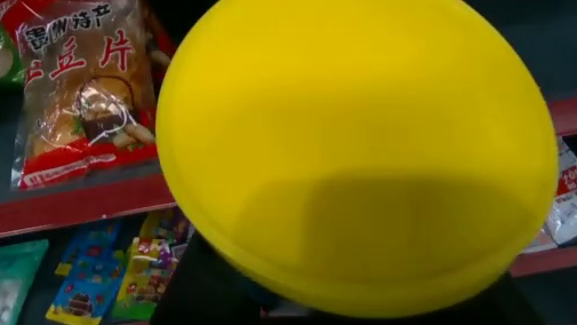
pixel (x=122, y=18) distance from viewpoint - 43.5 cm
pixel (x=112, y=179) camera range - 39.9 cm
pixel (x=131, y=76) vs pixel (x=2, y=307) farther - pixel (x=2, y=307)
